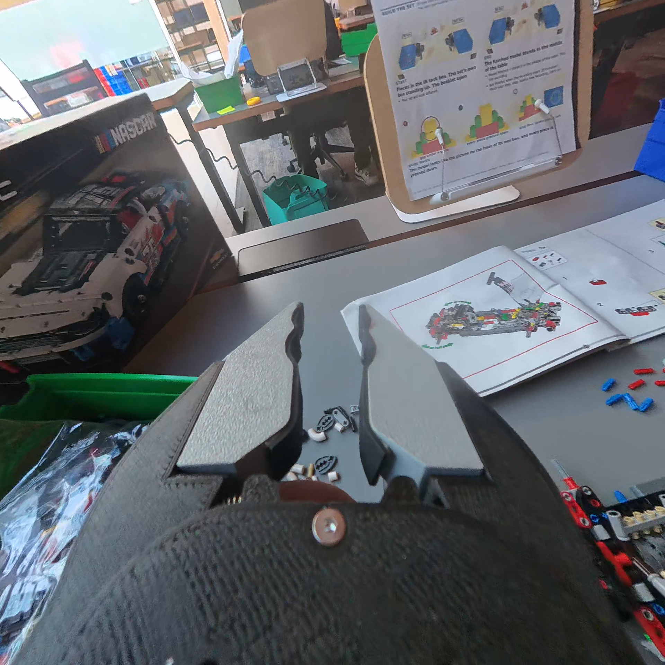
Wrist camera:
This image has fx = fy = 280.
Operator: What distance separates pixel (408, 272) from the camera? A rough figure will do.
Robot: 44 centimetres
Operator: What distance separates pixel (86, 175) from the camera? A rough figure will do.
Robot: 34 centimetres
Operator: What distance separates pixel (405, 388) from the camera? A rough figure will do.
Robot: 8 centimetres
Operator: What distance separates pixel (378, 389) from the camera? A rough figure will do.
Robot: 8 centimetres
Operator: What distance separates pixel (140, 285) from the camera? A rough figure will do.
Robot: 42 centimetres
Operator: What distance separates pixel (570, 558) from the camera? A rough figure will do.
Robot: 5 centimetres
